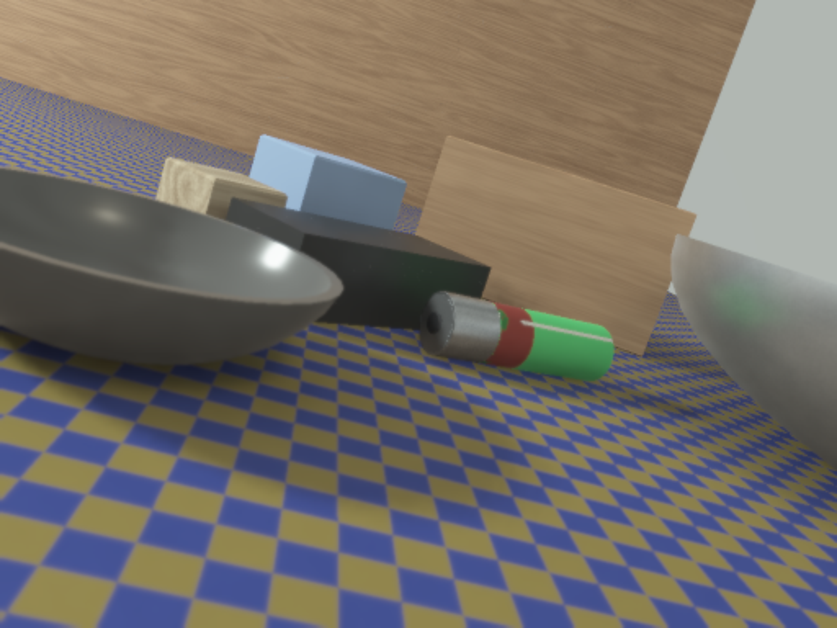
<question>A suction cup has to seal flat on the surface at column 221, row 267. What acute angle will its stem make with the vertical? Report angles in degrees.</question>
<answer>approximately 48 deg</answer>
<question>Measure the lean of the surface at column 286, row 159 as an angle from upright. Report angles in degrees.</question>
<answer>approximately 0 deg</answer>
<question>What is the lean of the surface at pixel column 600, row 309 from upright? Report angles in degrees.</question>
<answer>approximately 0 deg</answer>
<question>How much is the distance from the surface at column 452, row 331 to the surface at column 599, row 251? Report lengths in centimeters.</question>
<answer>approximately 16.0 cm</answer>
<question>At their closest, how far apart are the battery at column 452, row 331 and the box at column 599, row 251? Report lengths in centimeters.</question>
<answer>approximately 9.1 cm</answer>
